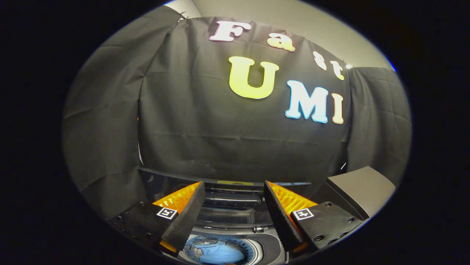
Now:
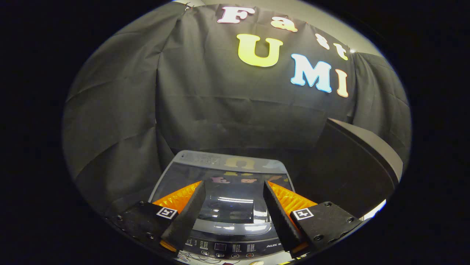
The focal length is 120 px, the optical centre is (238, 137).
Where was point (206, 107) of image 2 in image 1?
[193, 146]
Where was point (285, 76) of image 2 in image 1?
[279, 109]
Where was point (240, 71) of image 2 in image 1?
[231, 105]
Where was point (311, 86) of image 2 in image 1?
[307, 118]
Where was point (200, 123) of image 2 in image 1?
[187, 163]
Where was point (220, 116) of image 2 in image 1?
[209, 156]
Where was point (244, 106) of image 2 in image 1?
[234, 145]
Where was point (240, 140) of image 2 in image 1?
[230, 179]
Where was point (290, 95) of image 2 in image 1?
[284, 130]
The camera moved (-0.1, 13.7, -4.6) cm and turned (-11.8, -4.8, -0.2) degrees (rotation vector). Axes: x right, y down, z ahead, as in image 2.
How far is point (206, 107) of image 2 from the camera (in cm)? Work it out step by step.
Same point in image 1: (193, 146)
Lens distortion: too large to triangulate
Estimated depth ≈ 70.3 cm
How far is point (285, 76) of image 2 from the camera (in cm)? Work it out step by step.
Same point in image 1: (279, 109)
Lens distortion: too large to triangulate
Estimated depth ≈ 68.1 cm
